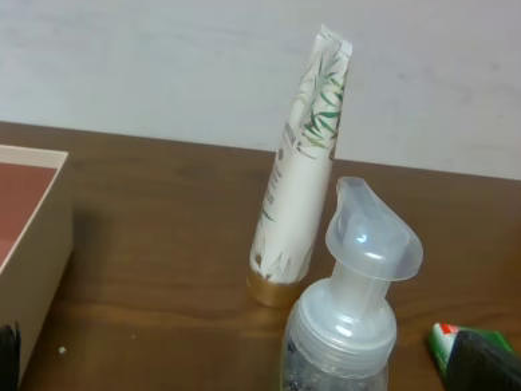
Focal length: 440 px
- In a depth map from this camera where larger values mean farther, would the white tube have a larger value than the pump bottle near (x=343, y=354)?
= yes
- With a depth crop keeping only points closer than some threshold, which of the white tube or the pump bottle near (x=343, y=354) could be kept while the other is removed?
= the pump bottle
- Answer false or true: in the wrist camera view, the gripper is to the right of the white tube.
= false
- If the gripper needs to reach the white tube, does it go right or left from the camera's viewpoint?
= right
- If grasping right here misses the pump bottle near (x=343, y=354), should the retry be further to the right or left in the camera view?
= right
